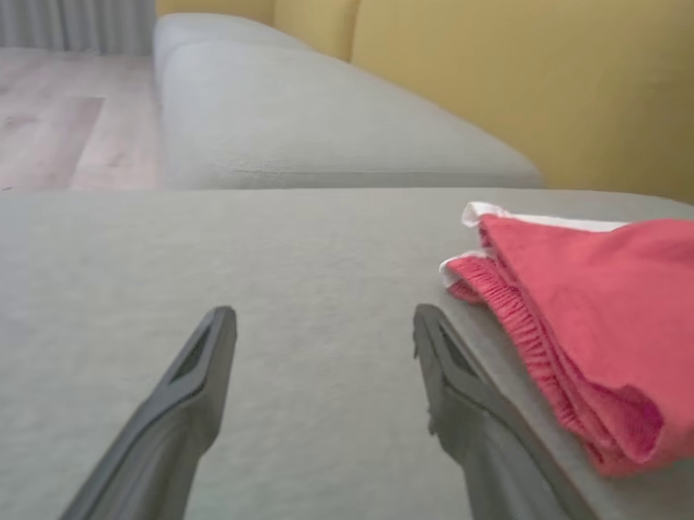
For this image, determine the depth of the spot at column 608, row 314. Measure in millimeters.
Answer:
Approximately 193 mm.
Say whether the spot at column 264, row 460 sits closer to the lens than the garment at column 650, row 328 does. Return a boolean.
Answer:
True
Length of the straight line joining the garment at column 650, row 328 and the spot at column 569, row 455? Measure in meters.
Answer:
~0.064 m
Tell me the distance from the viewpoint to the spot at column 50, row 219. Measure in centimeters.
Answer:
It's roughly 28.1 cm from the lens.
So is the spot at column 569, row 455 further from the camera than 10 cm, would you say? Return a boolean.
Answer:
True
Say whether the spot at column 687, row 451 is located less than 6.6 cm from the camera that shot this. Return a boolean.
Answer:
False
